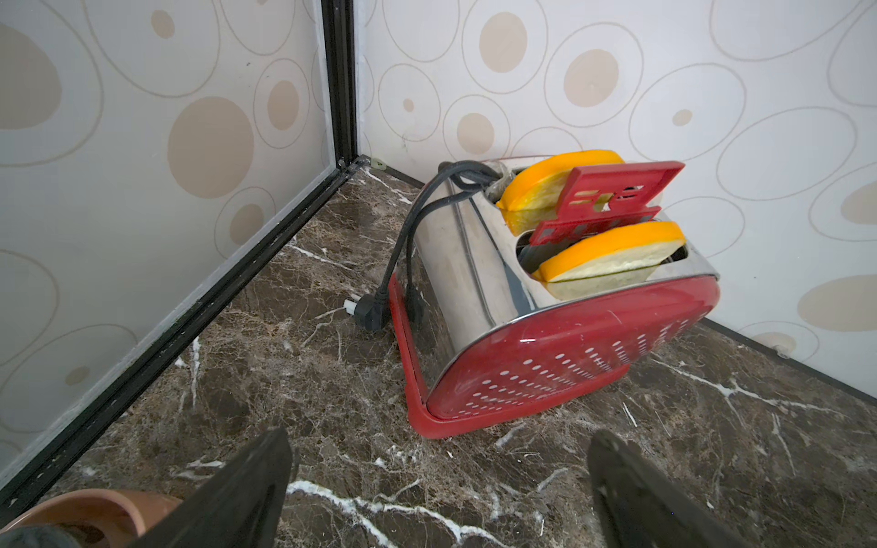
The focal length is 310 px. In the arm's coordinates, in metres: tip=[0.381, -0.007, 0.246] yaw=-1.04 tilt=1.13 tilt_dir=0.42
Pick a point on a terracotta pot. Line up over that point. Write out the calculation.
Terracotta pot: at (123, 514)
Where the gripper would land: (381, 496)
Gap right in the image ≈ -0.156 m
Gap up in the image ≈ -0.014 m
Image right, in the arm's axes = (cos(yaw), sin(yaw)) = (cos(-1.04), sin(-1.04)) = (0.506, -0.862)
Image up, in the arm's axes = (-sin(yaw), cos(yaw)) = (0.862, 0.506)
Move = gap right × image right + gap up × image up = -0.156 × (0.506, -0.862) + (-0.014) × (0.862, 0.506) = (-0.091, 0.127) m
Goal = tip + move = (0.381, -0.007) + (-0.091, 0.127) = (0.290, 0.120) m
Length of the move = √((-0.091)² + 0.127²) = 0.156 m
Lined up already (within 0.02 m)? 0.156 ≥ 0.02, so no
